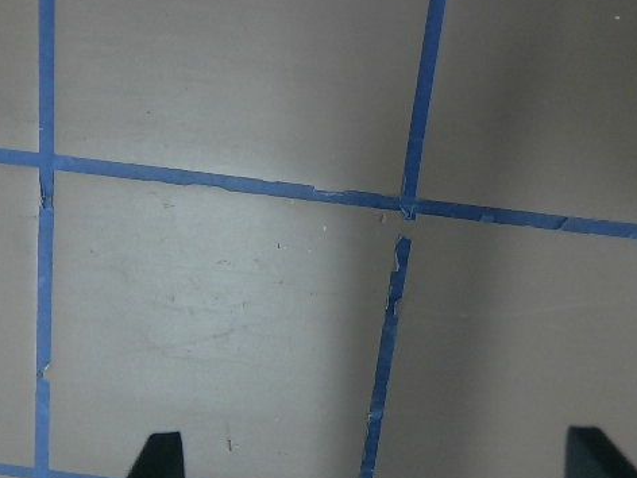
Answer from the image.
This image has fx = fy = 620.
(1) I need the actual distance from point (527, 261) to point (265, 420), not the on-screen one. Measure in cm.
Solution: 21.9 cm
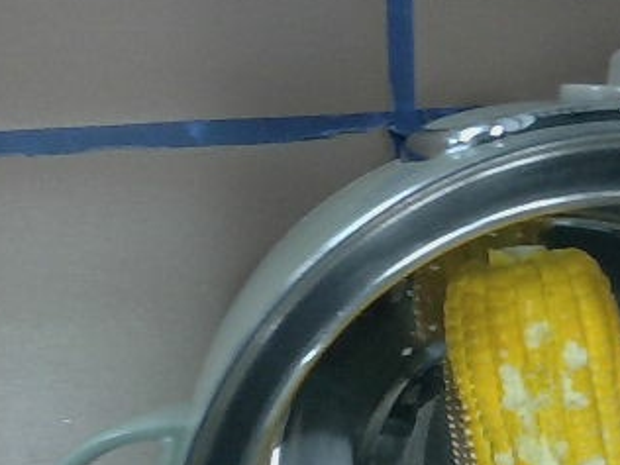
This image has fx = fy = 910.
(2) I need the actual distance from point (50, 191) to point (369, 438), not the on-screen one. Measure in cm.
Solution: 15.7 cm
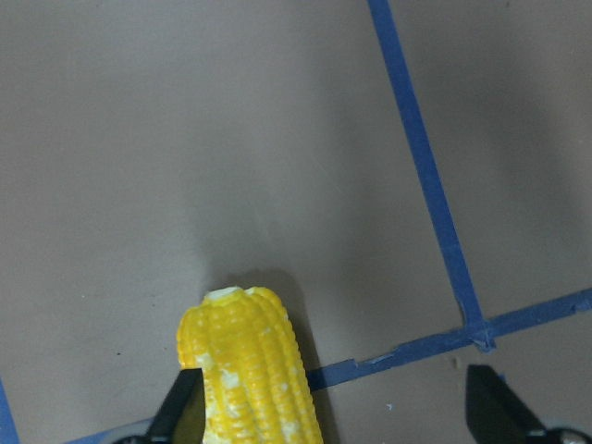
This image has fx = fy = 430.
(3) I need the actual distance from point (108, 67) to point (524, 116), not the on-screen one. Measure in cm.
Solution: 21.2 cm
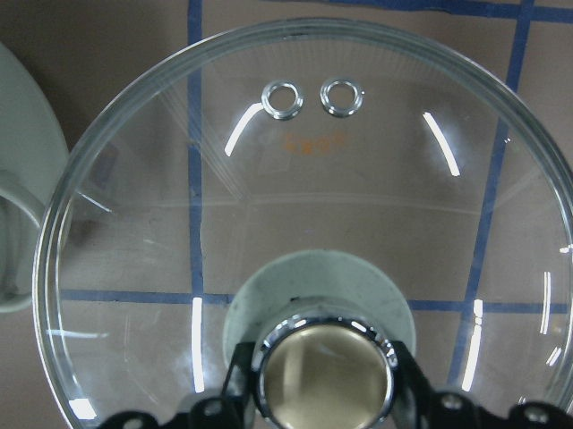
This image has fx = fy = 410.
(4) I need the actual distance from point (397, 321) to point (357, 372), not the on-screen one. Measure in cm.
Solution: 3.2 cm
